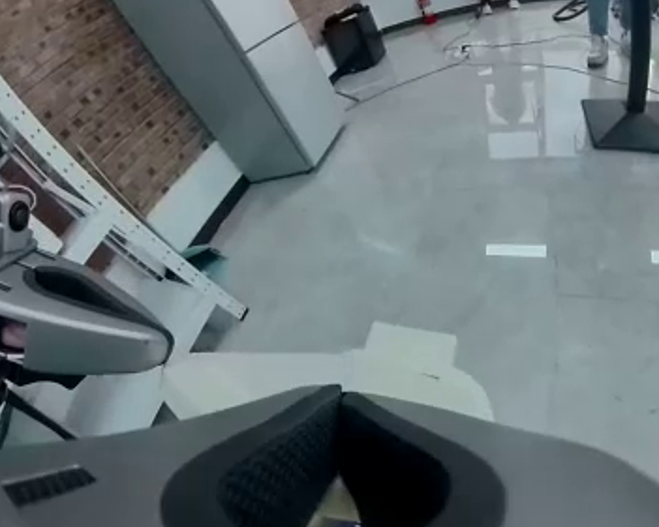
Is the white cabinet at <220, 17> less than 40 cm away from where the picture was taken?

no

the depth at the spot at pixel <154, 150>? Roughly is fine.

That's 126 cm.

Camera-to-spot at pixel <489, 306> range? Roughly is fine.

Its depth is about 63 cm.

Work out how far the spot at pixel <337, 17> is from the camera's viewpoint. Roughly is fine.

The depth is 200 cm.

Does the spot at pixel <460, 186> appear deeper in the image than the spot at pixel <286, 83>?

no

The spot at pixel <98, 295> is how far from the camera? Roughly is fine.

15 cm.

What's the camera depth reading for the spot at pixel <261, 250>? Roughly is fine.

Maybe 123 cm.

In three-dimensional space, how far apart are the white cabinet at <220, 17> and the spot at pixel <337, 17>? Roughly is fine.

The distance is about 174 cm.

